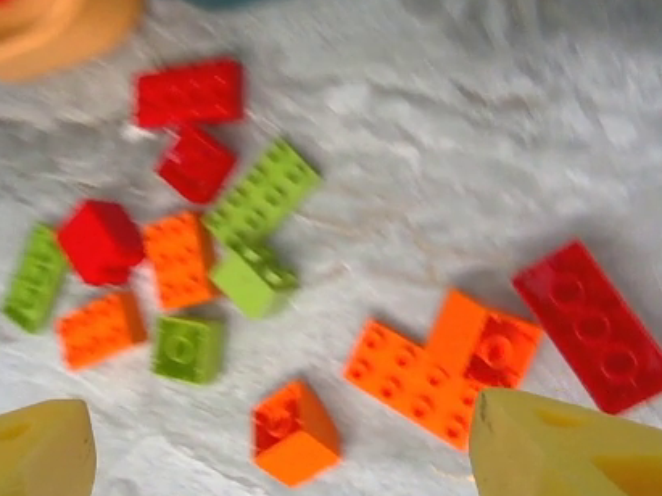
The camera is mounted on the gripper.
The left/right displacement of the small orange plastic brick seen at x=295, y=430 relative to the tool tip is 0.9 cm right.
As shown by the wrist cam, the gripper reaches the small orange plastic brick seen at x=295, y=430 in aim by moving down.
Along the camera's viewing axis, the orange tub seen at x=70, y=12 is 32.7 cm out.
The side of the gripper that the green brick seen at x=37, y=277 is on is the left.
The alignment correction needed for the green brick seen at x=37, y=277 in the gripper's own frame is 14.7 cm left and 14.6 cm down.
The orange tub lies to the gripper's left.
